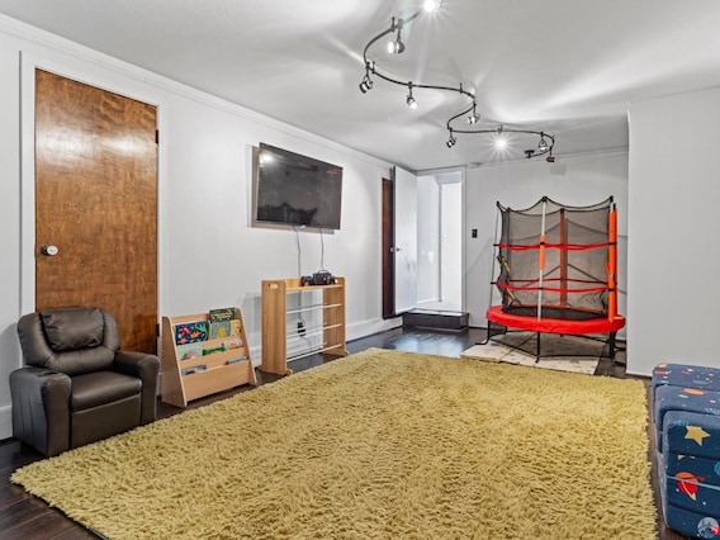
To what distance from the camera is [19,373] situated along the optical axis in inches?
100

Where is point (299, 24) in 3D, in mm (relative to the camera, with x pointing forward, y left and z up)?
(2661, 369, 1516)

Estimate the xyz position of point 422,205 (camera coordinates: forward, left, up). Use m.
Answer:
(8.06, -1.20, 1.21)

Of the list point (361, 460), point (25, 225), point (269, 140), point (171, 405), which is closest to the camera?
point (361, 460)

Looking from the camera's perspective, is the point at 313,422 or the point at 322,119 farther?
the point at 322,119

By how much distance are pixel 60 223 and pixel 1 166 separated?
44 centimetres

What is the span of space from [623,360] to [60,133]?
17.5 ft

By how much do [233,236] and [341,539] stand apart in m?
3.10

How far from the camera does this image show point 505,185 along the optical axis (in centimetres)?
643

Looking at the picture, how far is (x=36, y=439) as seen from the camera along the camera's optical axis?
245 centimetres

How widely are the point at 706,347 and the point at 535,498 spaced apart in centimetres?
281

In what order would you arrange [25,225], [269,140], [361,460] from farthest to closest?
[269,140]
[25,225]
[361,460]

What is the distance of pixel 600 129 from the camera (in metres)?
4.75

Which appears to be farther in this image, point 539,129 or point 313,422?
point 539,129

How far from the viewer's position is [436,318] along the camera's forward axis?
6.52 metres

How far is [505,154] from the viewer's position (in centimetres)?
599

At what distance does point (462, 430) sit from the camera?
8.58 ft

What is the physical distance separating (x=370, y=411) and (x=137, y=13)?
2.89 m

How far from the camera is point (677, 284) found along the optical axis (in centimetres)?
365

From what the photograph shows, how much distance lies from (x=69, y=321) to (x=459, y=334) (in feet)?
15.4

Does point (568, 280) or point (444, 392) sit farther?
point (568, 280)

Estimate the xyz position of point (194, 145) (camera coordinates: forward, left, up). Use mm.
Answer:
(3811, 1445, 1094)

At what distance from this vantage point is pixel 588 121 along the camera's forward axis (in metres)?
4.45
